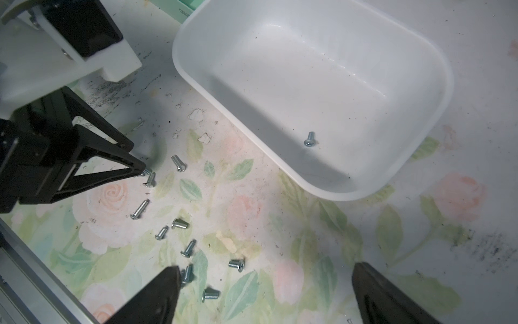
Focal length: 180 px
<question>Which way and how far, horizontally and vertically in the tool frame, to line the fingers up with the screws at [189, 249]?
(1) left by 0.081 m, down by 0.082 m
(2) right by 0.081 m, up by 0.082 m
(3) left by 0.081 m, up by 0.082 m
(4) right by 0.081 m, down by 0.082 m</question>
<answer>(1)</answer>
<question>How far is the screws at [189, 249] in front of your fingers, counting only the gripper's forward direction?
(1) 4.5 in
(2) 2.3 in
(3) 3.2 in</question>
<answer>(3)</answer>
